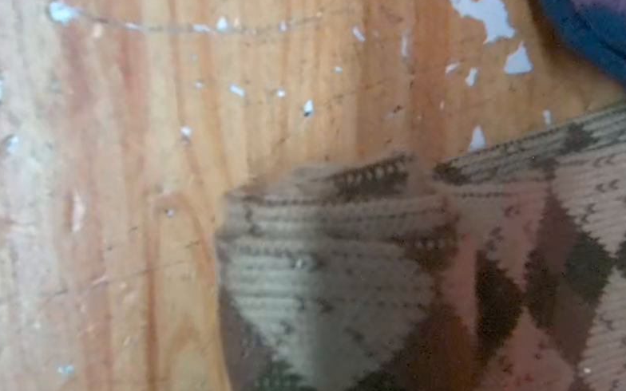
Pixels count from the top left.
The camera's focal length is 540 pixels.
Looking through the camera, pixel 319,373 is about 74 mm away.
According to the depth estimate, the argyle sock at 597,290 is 115 mm from the camera.
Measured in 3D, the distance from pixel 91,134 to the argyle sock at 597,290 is 108 mm.
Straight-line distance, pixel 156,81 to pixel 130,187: 19 mm.
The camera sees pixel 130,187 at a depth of 102 mm.
